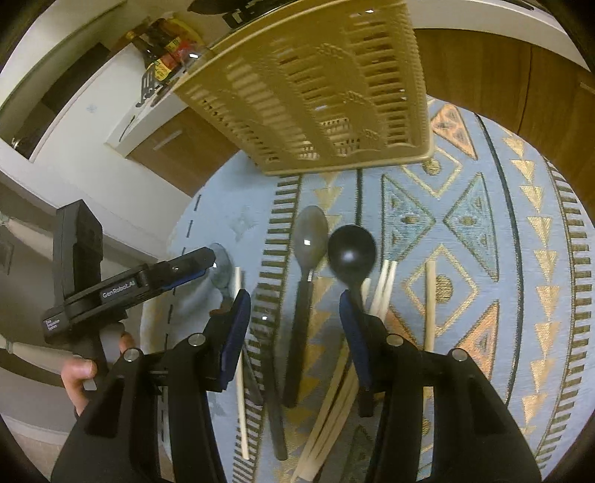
Prompt: Find a tan slotted basket and give the pixel.
Response: (319, 86)

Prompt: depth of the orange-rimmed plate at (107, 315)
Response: I can't tell, because I don't see any orange-rimmed plate.

Prompt: Where in the image can you see a grey spoon?
Response: (308, 237)

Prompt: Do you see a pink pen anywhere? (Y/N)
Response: N

